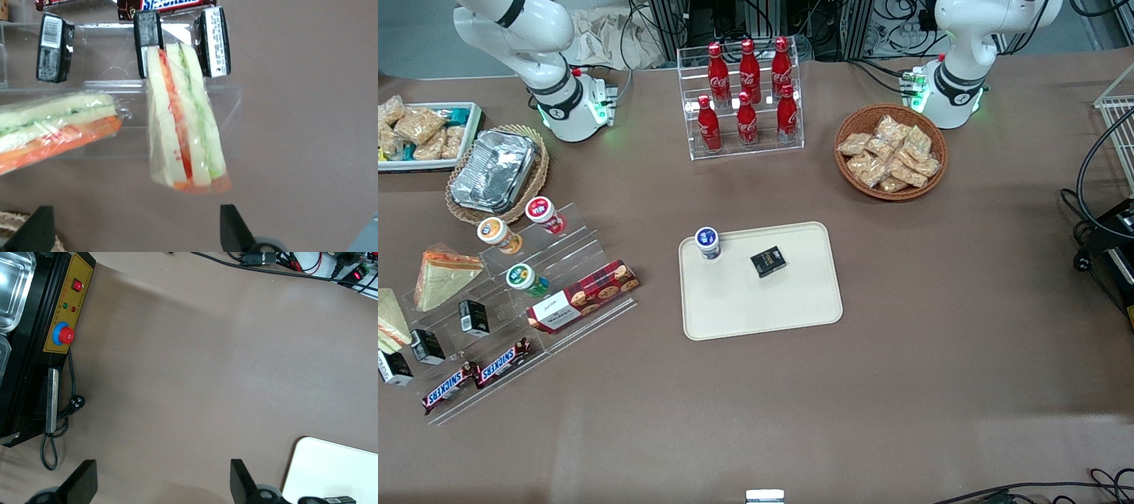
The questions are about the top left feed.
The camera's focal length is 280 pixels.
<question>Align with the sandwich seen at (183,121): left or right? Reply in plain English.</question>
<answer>Horizontally, the sandwich seen at (183,121) is offset from the gripper to the right.</answer>
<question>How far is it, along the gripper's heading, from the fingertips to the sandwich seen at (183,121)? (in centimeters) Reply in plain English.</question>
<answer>The forward offset of the sandwich seen at (183,121) from the gripper's fingertips along the gripper's axis is 8.5 centimeters.</answer>
